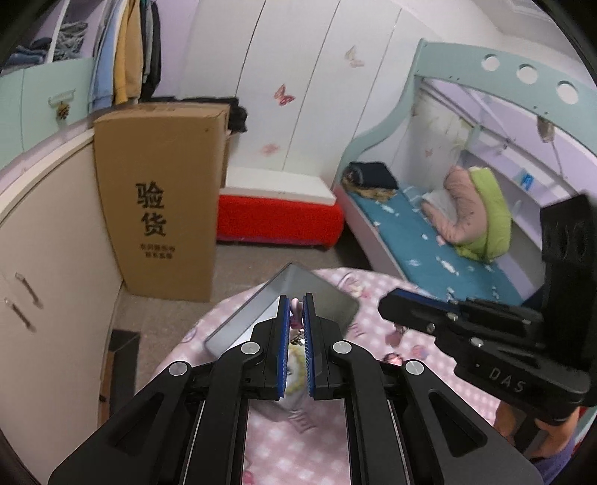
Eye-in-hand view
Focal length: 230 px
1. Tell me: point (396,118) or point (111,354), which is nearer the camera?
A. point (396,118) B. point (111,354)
B
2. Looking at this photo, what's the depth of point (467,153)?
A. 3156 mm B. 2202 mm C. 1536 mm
C
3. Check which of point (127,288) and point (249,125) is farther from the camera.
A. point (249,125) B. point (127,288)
A
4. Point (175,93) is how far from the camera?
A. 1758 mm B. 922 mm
B
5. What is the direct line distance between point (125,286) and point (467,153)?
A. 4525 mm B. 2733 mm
B
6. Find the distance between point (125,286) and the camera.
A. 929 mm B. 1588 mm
A
